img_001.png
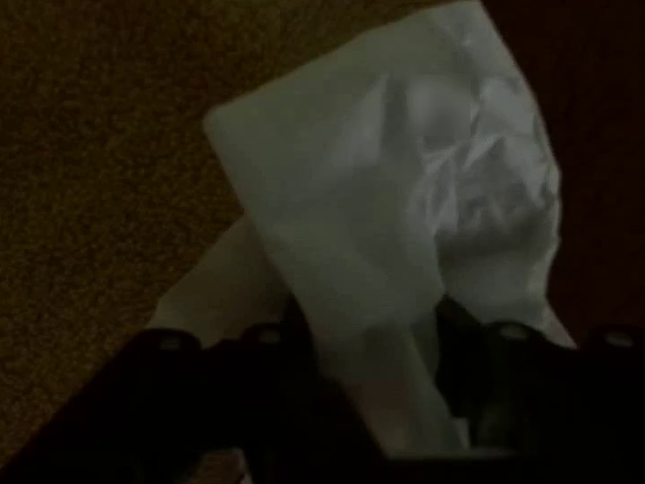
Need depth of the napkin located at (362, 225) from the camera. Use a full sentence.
In camera coordinates, the napkin located at (362, 225) has a depth of 13.1cm.
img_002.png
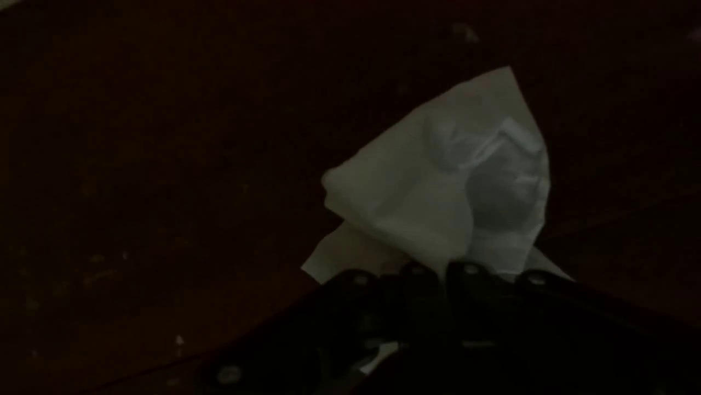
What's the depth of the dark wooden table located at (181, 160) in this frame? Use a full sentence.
From the lens, the dark wooden table located at (181, 160) is about 18.1cm away.
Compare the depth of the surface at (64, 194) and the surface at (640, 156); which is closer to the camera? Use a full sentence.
From the camera's viewpoint, the closer of the surface at (64, 194) and the surface at (640, 156) is the surface at (640, 156).
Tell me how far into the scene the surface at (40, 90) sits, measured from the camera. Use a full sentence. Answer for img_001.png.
Relative to the camera, the surface at (40, 90) sits at a depth of 16.2cm.
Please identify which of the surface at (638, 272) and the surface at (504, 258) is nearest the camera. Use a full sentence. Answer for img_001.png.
Measured from the camera, the closer of the surface at (638, 272) and the surface at (504, 258) is the surface at (504, 258).
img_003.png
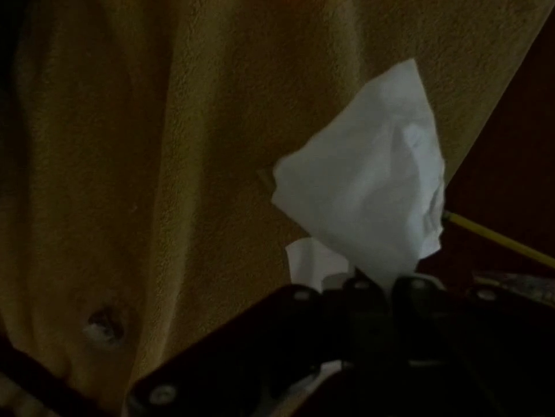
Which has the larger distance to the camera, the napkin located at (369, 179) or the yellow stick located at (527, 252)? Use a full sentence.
Of the napkin located at (369, 179) and the yellow stick located at (527, 252), the more distant from the viewpoint is the yellow stick.
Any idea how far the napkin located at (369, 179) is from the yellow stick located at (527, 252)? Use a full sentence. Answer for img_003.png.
distance from the napkin located at (369, 179) to the yellow stick located at (527, 252) is roughly 25.6cm
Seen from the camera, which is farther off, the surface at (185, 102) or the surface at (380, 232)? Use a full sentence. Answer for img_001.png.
Of the two, the surface at (185, 102) and the surface at (380, 232), the farther is the surface at (185, 102).
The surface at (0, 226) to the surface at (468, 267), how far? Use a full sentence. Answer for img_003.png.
distance from the surface at (0, 226) to the surface at (468, 267) is roughly 44.0cm
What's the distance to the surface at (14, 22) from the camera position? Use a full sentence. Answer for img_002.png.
Relative to the camera, the surface at (14, 22) sits at a depth of 17.9cm.
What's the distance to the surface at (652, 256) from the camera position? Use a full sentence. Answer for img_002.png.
The distance between the lens and the surface at (652, 256) is 16.0cm.
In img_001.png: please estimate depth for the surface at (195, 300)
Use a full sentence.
The camera sees the surface at (195, 300) at a depth of 14.5cm.
